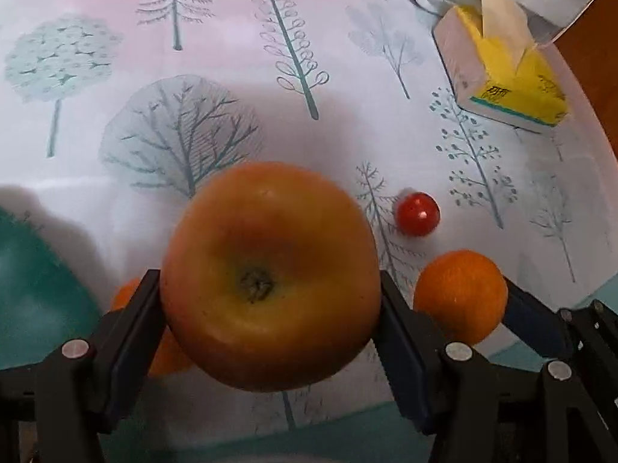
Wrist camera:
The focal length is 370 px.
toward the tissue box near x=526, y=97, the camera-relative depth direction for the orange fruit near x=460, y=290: farther
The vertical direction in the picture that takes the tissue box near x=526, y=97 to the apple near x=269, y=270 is down.
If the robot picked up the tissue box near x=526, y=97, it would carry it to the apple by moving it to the left in the frame.
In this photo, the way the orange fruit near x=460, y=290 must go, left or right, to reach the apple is left.
